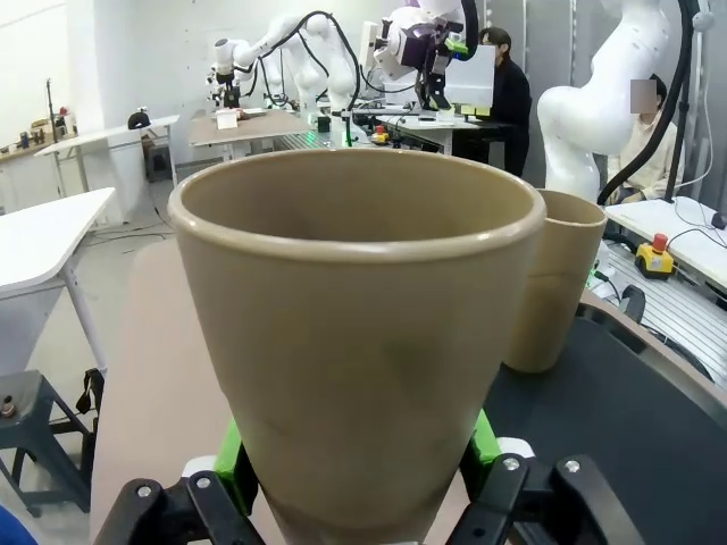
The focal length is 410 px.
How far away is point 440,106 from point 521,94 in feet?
8.025

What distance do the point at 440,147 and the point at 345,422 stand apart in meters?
2.444

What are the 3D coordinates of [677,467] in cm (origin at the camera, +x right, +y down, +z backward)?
(26.4, 16.0, -24.4)

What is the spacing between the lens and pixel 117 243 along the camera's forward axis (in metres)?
2.854

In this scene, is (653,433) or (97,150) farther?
(97,150)

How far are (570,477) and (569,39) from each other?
3688 mm

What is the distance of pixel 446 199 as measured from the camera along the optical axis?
10.7 centimetres

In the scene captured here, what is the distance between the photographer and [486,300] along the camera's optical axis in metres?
0.063

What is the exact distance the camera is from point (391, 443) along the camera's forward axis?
0.074 metres

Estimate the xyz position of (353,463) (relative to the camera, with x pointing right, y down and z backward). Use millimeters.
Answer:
(-2, 37, -76)

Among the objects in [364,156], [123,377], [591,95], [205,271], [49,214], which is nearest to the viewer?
[205,271]

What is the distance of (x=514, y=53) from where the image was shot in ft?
11.080

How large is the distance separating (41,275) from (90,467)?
0.826 metres

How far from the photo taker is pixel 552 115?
0.667 m

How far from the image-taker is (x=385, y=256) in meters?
0.053

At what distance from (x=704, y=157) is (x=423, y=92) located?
239.3 cm

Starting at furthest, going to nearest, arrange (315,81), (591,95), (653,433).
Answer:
1. (315,81)
2. (591,95)
3. (653,433)

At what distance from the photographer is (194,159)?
176.89 inches

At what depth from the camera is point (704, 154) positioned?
1819 mm

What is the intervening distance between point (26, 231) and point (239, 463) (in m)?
1.073

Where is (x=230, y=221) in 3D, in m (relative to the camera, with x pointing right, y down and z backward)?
(-0.032, -0.013, -0.097)

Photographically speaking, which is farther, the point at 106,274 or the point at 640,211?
the point at 106,274

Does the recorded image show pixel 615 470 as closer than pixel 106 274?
Yes
